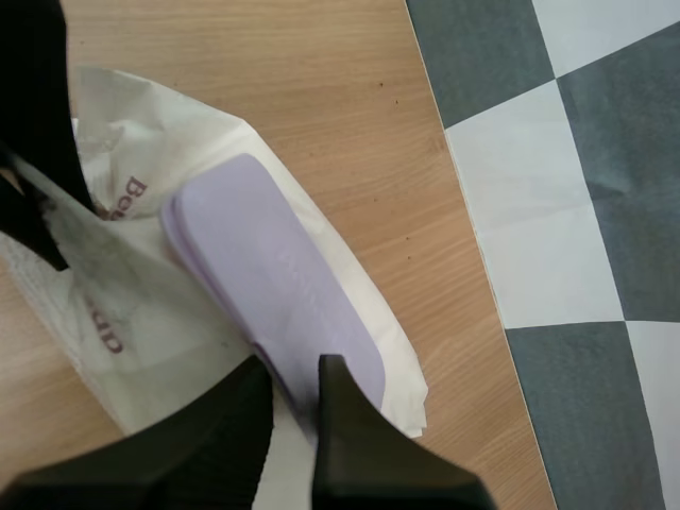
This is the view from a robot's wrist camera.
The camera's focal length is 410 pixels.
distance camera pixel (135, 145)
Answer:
roughly 13.7 cm
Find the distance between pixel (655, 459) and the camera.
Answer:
roughly 25.3 cm
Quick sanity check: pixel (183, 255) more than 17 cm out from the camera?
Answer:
no
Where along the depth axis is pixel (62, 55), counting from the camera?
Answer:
roughly 9.1 cm
